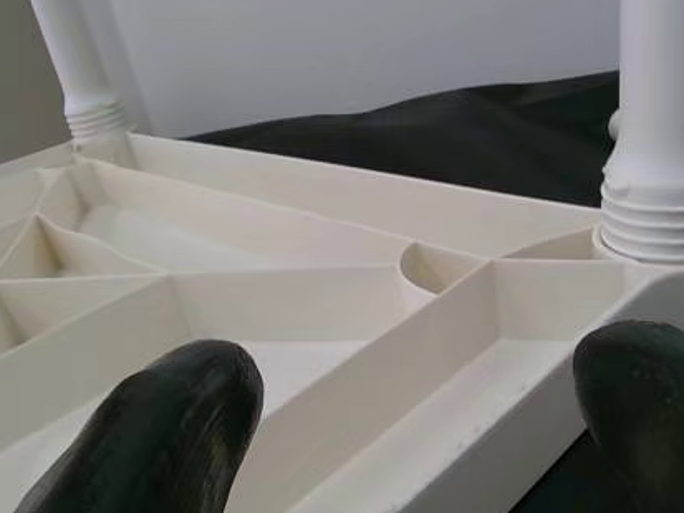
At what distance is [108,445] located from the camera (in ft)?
0.219

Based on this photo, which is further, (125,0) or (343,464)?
(125,0)

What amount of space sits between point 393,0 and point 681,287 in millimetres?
398

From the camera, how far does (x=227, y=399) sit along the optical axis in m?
0.086

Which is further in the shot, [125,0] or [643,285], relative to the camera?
[125,0]

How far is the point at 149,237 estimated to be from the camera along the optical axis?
15.26 inches

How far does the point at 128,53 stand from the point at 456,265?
0.457 meters

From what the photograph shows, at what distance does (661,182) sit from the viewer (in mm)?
189

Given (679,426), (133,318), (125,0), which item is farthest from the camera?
(125,0)

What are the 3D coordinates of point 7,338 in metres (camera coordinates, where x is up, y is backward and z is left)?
(-0.033, -0.273, 0.134)

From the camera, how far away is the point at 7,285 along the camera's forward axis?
277 millimetres

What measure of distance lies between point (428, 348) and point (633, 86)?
95mm

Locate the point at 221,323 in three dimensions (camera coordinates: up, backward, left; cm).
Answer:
(-2.6, -26.2, 4.7)

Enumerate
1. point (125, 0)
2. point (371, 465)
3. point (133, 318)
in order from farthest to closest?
point (125, 0) > point (133, 318) > point (371, 465)

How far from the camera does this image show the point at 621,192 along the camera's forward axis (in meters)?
0.197

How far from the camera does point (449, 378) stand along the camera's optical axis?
207mm

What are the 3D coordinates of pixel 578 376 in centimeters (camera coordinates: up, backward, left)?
(-1.9, -10.3, -3.7)

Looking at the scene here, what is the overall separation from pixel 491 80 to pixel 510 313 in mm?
350

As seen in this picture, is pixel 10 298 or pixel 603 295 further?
pixel 10 298

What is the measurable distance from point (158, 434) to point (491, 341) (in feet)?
0.539

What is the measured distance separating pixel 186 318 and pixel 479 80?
1.148 ft

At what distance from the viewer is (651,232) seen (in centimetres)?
19.2

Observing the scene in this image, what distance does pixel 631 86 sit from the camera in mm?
191
